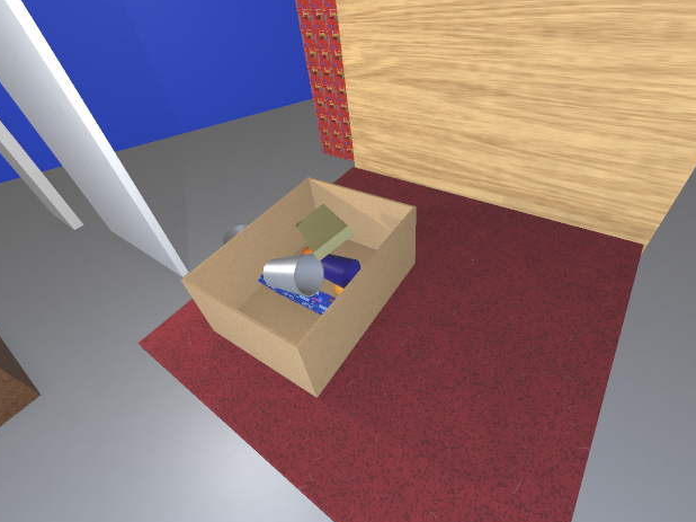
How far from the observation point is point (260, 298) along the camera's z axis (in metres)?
0.858

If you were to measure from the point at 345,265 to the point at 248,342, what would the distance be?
24.1cm

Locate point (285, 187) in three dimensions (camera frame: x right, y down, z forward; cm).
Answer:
(-46.7, -54.5, 265.6)

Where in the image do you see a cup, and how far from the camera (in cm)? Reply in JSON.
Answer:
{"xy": [304, 274], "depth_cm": 73.0}

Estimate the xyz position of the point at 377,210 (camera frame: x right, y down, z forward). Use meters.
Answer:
(0.069, -0.118, 0.834)

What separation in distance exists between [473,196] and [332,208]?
440mm

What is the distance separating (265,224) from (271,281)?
0.182m

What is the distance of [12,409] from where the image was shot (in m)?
1.554

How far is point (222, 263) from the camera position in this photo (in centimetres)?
75.7

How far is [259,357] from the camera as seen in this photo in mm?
726

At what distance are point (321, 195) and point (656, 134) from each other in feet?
2.356

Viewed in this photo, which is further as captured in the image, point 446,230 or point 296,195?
point 446,230

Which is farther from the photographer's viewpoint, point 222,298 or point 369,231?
point 369,231

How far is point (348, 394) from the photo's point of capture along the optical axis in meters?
0.666

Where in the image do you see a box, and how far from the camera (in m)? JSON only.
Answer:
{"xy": [323, 231], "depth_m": 0.701}

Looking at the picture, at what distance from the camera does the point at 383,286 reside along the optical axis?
763 mm

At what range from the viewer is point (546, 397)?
0.621 m

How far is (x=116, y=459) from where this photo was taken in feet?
4.546

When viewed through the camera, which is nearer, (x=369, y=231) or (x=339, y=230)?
(x=339, y=230)
